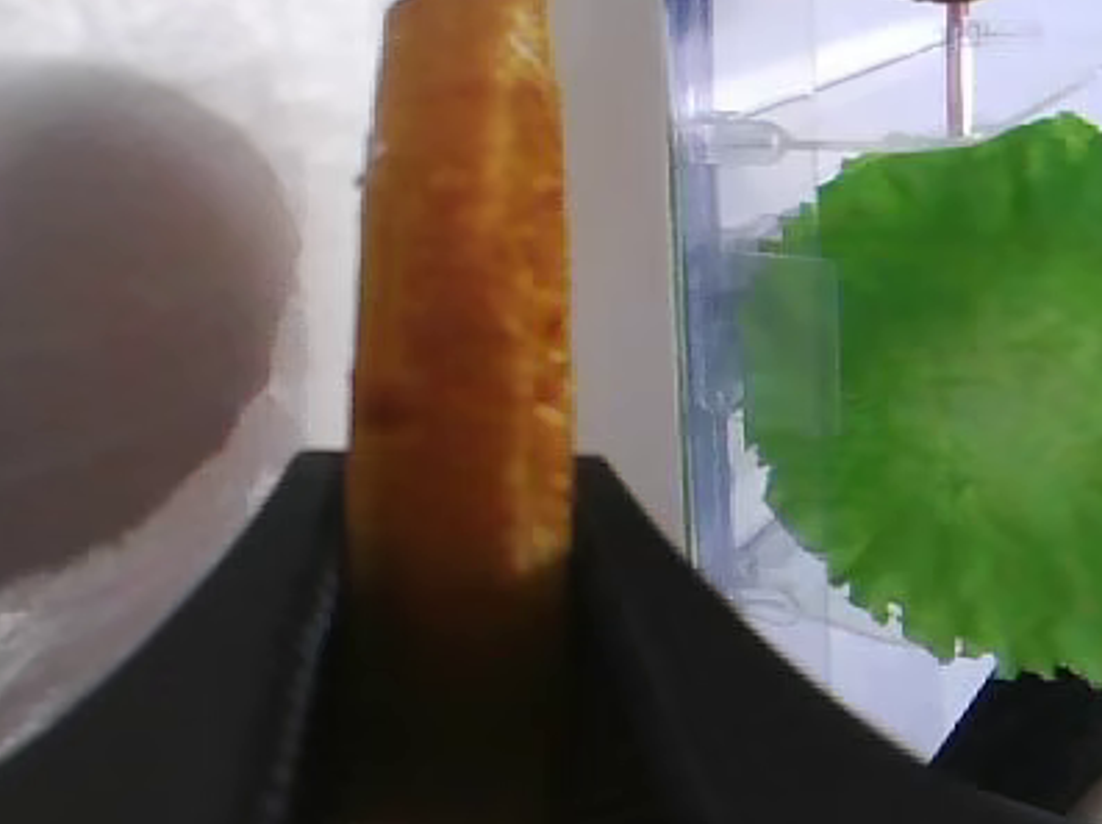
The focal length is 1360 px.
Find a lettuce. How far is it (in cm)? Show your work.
Location: (1058, 461)
Edges: (1036, 126), (1036, 670)
Span in pixels = 670 − 126 = 544 px
Physical span ≈ 11.3 cm
Depth = focal length × physical span / span in pixels = 1360 × 11.3 / 544 = 28.3 cm
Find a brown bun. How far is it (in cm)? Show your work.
Location: (459, 470)
Edges: (348, 467), (570, 467)
Span in pixels = 570 − 348 = 222 px
Physical span ≈ 1.6 cm
Depth = focal length × physical span / span in pixels = 1360 × 1.6 / 222 = 9.8 cm
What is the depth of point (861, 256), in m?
0.29
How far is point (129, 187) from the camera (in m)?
0.17
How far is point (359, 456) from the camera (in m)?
0.10
